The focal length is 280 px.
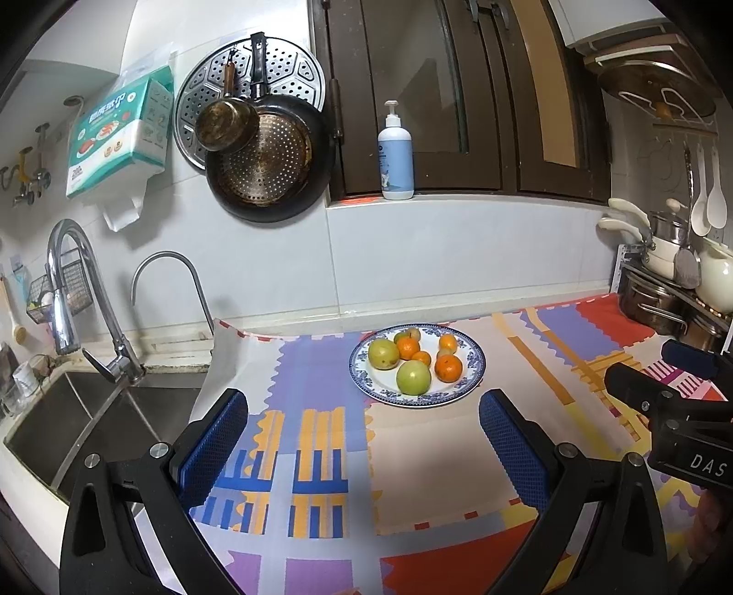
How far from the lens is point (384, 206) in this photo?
0.462m

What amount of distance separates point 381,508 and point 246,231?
473 millimetres

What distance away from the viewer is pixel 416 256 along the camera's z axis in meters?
0.505

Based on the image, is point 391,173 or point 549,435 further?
point 391,173

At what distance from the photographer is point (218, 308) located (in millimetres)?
527

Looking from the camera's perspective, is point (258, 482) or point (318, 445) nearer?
point (258, 482)

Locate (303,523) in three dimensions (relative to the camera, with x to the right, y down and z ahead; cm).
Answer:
(-6.0, 21.4, 21.9)

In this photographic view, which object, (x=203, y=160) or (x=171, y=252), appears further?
(x=203, y=160)

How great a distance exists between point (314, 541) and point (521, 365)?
39.3 cm

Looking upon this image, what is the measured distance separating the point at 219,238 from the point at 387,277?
12.84 inches

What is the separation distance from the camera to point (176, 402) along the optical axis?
0.425 metres

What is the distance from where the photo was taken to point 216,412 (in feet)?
0.286

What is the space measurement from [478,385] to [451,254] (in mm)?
249

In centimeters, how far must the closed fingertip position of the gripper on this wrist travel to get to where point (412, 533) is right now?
19.6

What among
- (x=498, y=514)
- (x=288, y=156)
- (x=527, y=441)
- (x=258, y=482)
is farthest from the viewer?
(x=288, y=156)

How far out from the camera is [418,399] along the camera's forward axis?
14.23 inches

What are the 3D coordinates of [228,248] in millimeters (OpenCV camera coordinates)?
(-251, -117, 474)

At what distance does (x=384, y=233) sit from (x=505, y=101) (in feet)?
1.379

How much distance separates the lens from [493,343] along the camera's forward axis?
18.64 inches

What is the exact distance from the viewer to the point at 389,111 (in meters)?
0.449

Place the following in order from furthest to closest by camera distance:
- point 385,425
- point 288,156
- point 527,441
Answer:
point 288,156 → point 385,425 → point 527,441

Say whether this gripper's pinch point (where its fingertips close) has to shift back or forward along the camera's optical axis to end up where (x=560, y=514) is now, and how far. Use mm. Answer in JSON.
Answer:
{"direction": "back", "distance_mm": 92}

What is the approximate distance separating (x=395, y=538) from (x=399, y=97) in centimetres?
68.4

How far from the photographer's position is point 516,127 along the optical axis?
45.4 cm

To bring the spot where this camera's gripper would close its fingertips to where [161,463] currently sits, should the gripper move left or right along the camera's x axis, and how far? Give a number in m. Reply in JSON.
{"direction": "left", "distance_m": 0.057}

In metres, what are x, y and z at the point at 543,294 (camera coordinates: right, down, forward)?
(0.404, -0.036, 0.540)

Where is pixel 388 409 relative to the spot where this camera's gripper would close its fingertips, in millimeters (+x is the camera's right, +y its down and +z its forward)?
(34, 99, 236)
